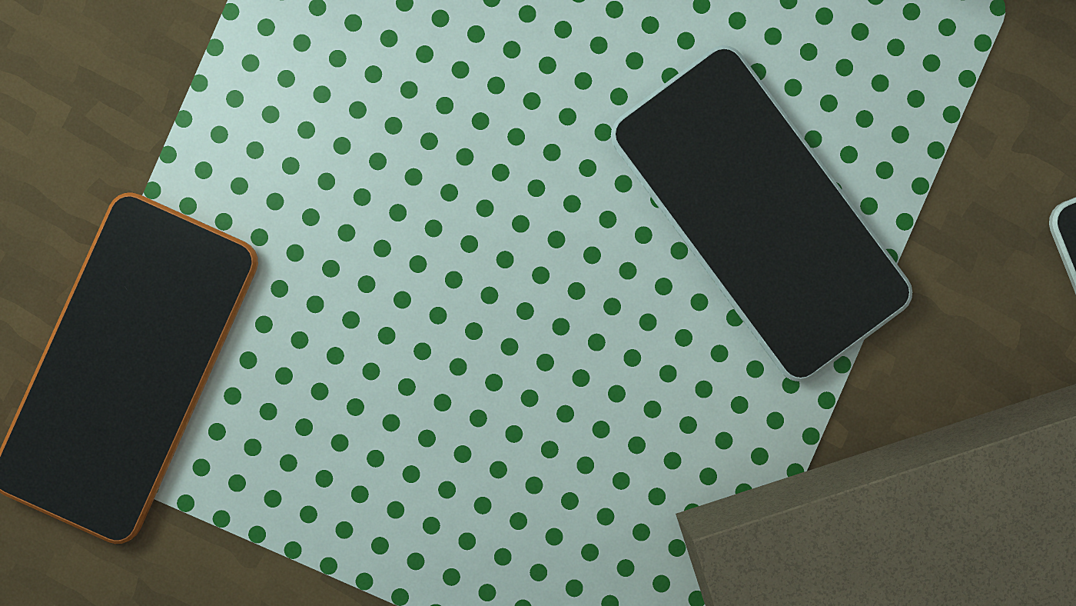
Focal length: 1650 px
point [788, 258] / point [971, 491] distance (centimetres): 14.6
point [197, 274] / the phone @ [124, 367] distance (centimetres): 5.6
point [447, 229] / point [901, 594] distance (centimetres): 27.0
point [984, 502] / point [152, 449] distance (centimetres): 38.3
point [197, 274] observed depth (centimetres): 78.4
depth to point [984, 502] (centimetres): 70.2
